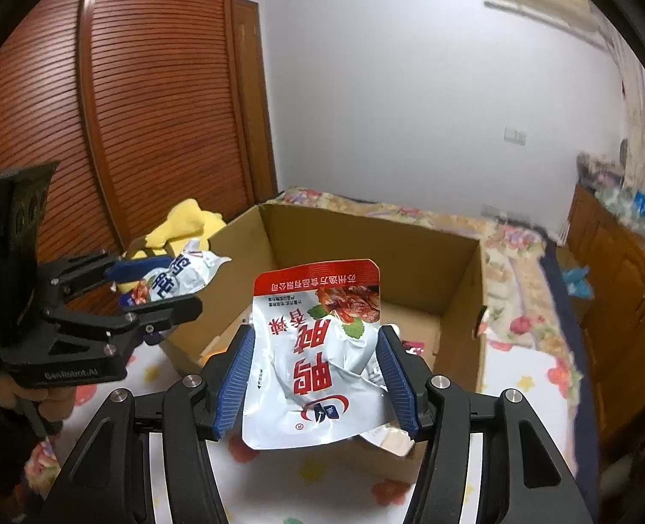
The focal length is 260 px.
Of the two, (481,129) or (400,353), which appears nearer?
(400,353)

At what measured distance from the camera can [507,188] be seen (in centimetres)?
153.2

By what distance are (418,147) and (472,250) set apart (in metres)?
1.734

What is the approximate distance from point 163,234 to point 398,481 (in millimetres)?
754

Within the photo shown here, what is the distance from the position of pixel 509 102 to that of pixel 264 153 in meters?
1.993

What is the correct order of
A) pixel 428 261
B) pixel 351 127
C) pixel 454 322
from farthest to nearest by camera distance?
pixel 351 127
pixel 428 261
pixel 454 322

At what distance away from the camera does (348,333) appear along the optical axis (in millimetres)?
115

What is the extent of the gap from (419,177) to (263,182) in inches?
50.62

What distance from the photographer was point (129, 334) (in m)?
0.108

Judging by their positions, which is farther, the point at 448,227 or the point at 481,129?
the point at 481,129

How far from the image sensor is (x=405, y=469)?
176 millimetres

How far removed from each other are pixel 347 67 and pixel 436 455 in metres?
2.112

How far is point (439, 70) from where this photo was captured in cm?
129.7

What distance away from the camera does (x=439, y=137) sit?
1.583 metres

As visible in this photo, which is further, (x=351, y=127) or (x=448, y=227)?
(x=351, y=127)

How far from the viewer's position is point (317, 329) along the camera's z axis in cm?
11.6

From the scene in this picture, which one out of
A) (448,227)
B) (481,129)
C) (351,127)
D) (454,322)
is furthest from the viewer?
(351,127)

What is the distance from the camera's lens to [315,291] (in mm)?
126

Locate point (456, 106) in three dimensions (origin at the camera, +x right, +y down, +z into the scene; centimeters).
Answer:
(92.6, -106.3, 139.6)

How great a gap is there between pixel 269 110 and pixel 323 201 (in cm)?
130.1

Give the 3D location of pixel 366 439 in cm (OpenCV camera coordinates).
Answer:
(4.1, 16.2, 19.8)

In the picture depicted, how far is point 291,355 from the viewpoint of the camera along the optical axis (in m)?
0.114

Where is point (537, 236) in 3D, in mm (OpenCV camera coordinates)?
(1069, -127, 974)
